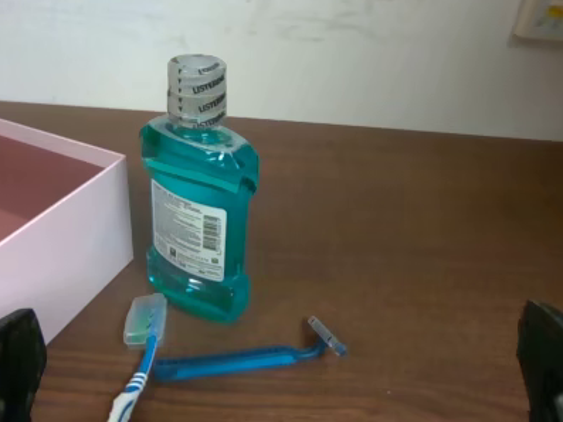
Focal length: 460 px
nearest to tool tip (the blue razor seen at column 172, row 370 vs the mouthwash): The mouthwash.
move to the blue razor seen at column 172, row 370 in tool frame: Left by 5.5 cm, down by 15.1 cm and forward by 12.3 cm.
